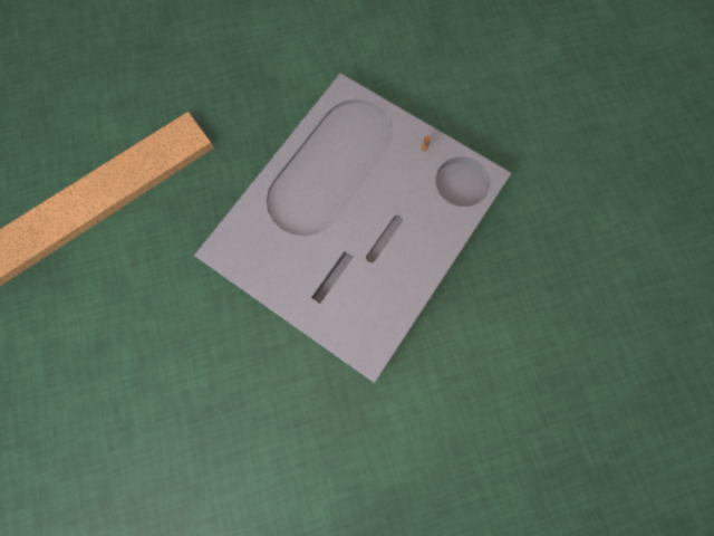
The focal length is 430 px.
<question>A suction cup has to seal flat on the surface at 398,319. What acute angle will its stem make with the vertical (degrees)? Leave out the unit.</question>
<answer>0</answer>
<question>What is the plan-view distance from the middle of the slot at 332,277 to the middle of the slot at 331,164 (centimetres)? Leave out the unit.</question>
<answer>8.1</answer>
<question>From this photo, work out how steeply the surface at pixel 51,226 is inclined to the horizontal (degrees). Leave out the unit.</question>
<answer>0</answer>
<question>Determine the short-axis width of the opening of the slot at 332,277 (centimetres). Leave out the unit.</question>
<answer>0.7</answer>
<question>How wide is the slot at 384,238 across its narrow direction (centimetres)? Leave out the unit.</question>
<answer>0.7</answer>
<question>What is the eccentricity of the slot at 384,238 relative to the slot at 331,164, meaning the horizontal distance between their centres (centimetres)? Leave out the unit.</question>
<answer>6.6</answer>
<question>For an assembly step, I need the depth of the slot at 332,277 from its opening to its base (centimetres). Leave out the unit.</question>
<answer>1.1</answer>
